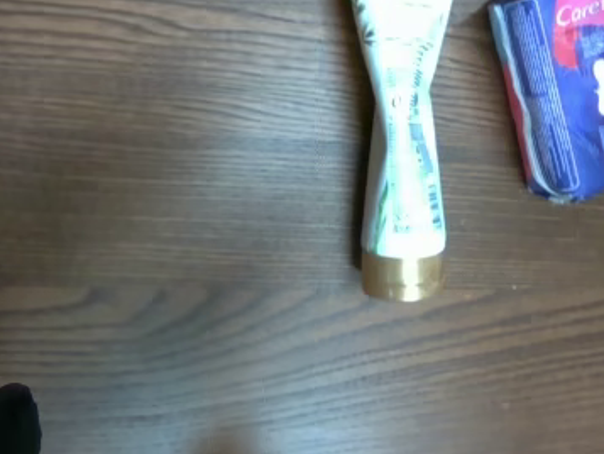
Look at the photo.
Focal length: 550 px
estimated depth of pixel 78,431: 0.333 metres
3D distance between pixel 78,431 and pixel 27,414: 0.268 metres
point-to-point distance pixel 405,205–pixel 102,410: 0.217 metres
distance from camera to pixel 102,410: 0.333 metres
